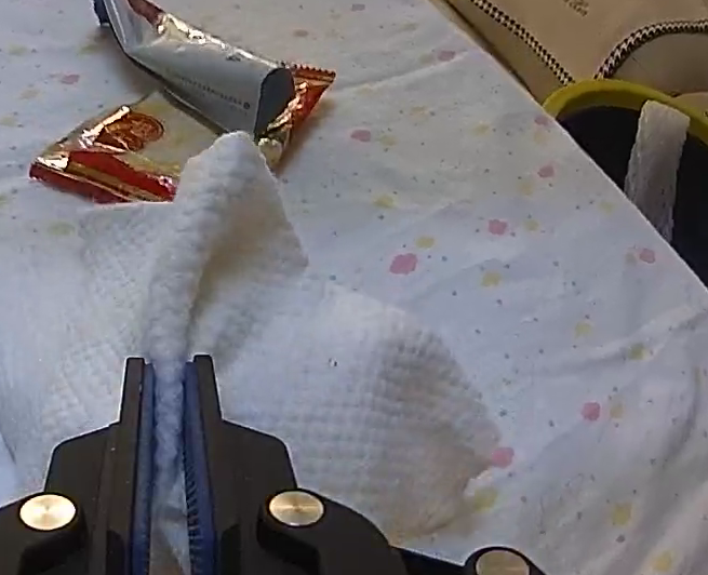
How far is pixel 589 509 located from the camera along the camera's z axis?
7.84 inches

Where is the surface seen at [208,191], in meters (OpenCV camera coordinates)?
(-0.034, -0.022, 0.150)

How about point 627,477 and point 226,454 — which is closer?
point 226,454

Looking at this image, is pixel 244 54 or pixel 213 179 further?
pixel 244 54

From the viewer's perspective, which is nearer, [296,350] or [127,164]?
[296,350]

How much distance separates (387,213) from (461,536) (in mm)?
125

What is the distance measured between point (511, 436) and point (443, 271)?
0.07 m

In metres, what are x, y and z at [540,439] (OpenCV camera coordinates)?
(0.064, 0.050, 0.211)

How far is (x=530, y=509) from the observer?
0.640 ft

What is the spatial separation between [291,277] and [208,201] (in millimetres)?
27

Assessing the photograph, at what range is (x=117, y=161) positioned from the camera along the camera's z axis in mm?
227

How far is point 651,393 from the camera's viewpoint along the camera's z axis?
232mm

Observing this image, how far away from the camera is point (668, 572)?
19.0 cm

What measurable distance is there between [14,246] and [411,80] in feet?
0.67

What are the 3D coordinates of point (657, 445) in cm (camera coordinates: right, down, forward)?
(11.3, 5.7, 21.9)

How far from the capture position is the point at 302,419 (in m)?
0.14

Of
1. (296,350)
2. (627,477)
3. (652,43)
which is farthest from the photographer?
(652,43)

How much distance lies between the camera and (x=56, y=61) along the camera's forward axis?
0.896 ft

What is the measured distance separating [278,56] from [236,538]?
27.0 cm

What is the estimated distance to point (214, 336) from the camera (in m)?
0.14

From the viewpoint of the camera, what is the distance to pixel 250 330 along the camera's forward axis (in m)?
0.15

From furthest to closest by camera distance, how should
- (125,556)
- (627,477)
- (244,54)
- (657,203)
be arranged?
(657,203) → (244,54) → (627,477) → (125,556)

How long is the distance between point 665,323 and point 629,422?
5.5 centimetres
